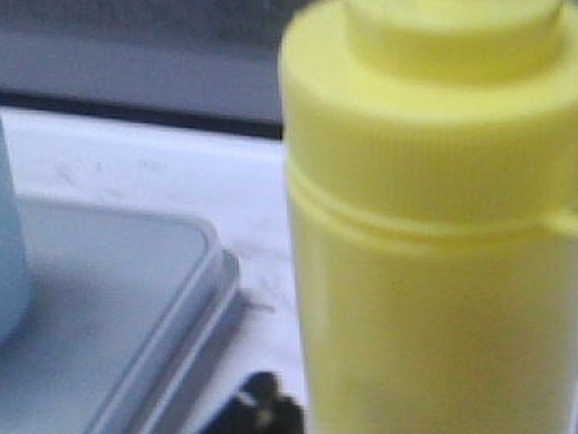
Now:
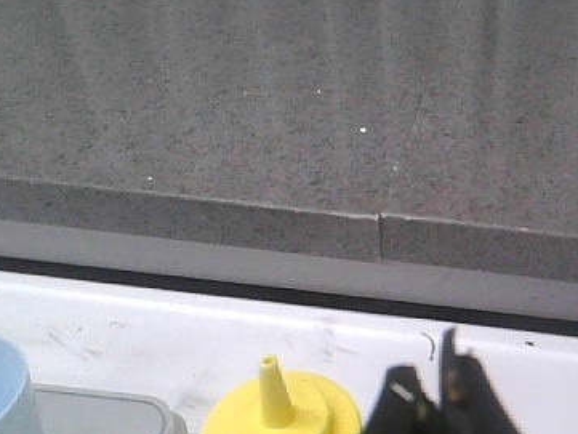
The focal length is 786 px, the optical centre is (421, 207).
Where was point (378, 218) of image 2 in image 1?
hidden
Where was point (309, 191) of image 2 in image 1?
out of view
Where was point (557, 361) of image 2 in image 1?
out of view
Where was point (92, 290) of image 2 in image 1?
[117, 130]
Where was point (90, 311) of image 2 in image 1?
[113, 150]
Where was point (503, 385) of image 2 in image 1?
out of view
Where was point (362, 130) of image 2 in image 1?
out of view
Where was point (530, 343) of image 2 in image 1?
out of view
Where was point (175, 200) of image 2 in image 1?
out of view
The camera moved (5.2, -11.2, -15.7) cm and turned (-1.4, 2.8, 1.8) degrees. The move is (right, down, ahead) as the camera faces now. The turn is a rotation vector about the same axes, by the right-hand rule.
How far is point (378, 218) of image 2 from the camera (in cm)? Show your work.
In image 1: hidden, so can't triangulate
Estimated depth ≈ 52.9 cm
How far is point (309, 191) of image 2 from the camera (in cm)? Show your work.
In image 1: out of view, so can't triangulate
Estimated depth ≈ 54.9 cm
